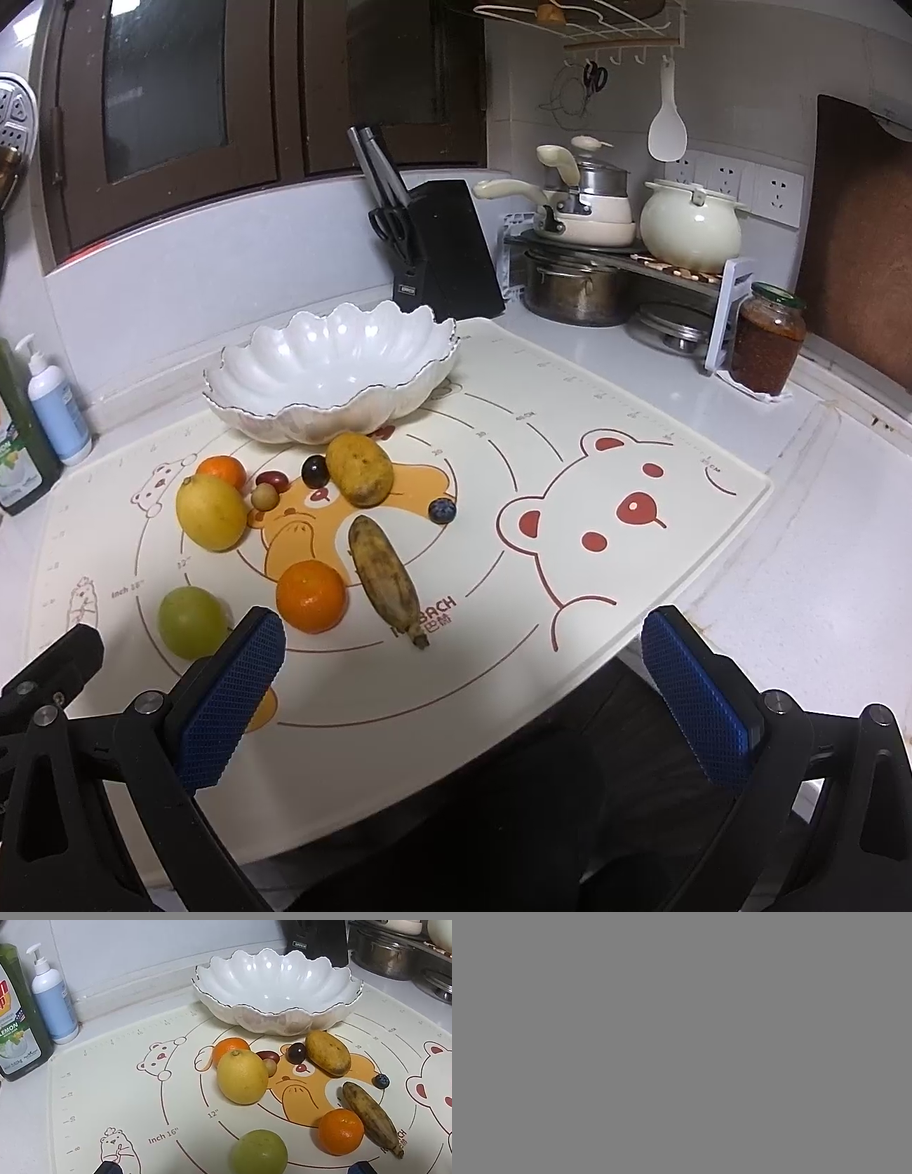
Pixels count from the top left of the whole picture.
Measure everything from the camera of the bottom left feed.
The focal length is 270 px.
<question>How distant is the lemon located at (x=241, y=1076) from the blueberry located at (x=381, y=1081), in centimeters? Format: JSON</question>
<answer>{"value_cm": 18.2}</answer>
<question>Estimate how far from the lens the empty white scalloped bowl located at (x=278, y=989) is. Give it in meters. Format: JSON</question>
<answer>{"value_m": 0.507}</answer>
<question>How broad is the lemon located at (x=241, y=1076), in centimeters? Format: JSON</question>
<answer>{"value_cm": 5.8}</answer>
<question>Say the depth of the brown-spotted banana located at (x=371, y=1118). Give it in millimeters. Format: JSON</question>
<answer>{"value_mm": 255}</answer>
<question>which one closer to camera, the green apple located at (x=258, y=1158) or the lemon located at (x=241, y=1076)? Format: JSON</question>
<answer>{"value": "green apple"}</answer>
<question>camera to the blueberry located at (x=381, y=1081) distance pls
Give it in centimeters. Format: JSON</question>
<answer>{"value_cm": 30.9}</answer>
